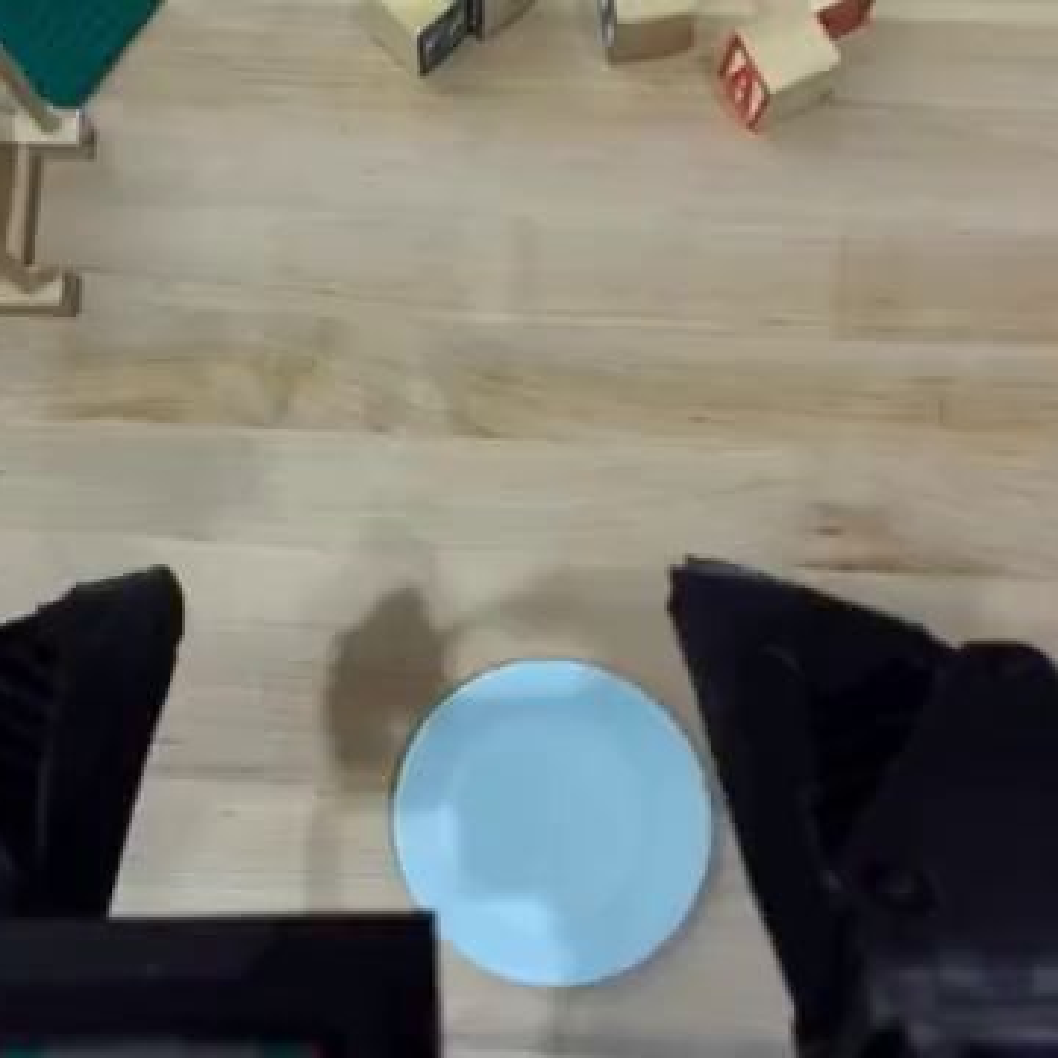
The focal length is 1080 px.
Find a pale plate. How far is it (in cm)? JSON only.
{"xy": [559, 818], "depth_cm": 39.1}
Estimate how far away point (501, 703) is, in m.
0.40
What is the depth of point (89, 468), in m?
0.42
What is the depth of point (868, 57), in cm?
43.6
